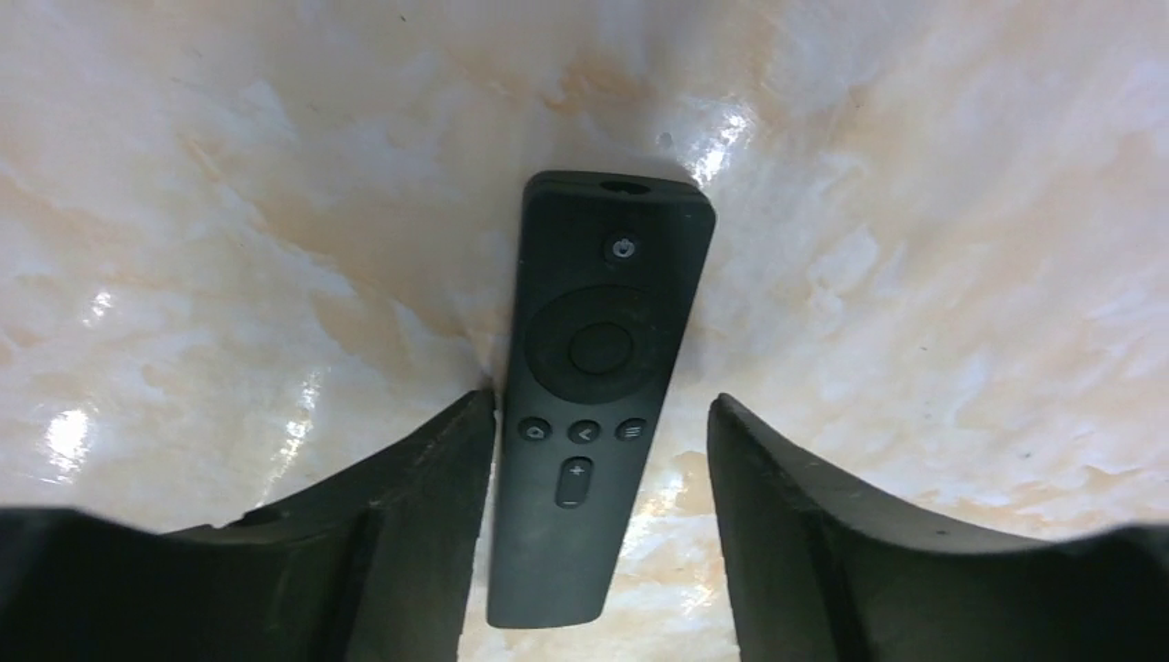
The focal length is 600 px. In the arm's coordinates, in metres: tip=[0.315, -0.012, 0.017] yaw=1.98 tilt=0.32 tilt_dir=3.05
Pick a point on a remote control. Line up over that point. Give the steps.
Remote control: pixel (615, 233)
Where the gripper would land: (594, 408)
Offset right in the picture ~ 0.003 m
Offset up in the picture ~ 0.050 m
Picture right, in the arm's axes = (cos(yaw), sin(yaw)) = (cos(1.98), sin(1.98)) = (-0.398, 0.917)
Picture up, in the arm's axes = (-sin(yaw), cos(yaw)) = (-0.917, -0.398)
Move = offset right * picture right + offset up * picture up = 0.003 * (-0.398, 0.917) + 0.050 * (-0.917, -0.398) = (-0.047, -0.017) m
Target = tip + move = (0.315, -0.012) + (-0.047, -0.017) = (0.268, -0.029) m
Distance to move = sqrt((-0.047)**2 + (-0.017)**2) = 0.050 m
Lined up already (within 0.02 m)? 0.050 >= 0.02, so no
